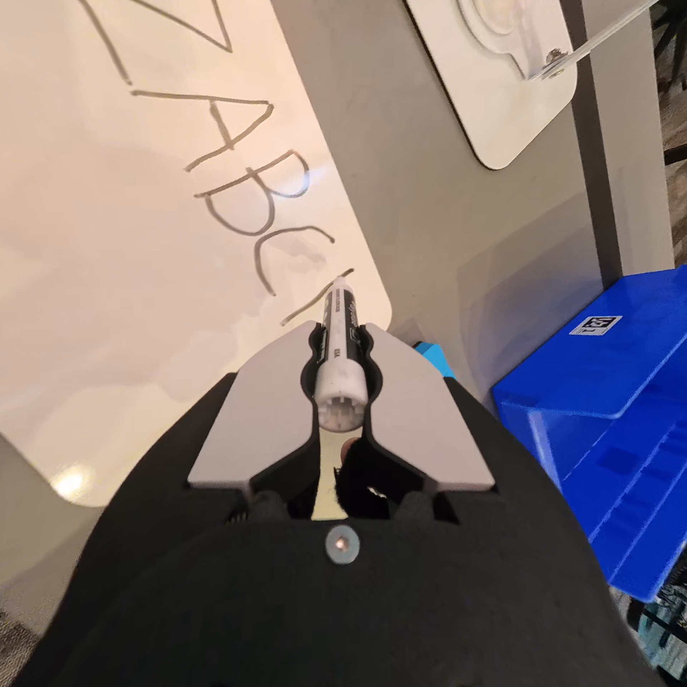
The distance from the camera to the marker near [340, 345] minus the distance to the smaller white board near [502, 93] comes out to -14 cm.
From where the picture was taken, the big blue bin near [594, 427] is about 38 cm away.
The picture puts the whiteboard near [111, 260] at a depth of 15 cm.
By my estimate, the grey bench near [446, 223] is 24 cm from the camera.
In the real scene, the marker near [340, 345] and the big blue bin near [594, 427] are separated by 45 cm, point to point.
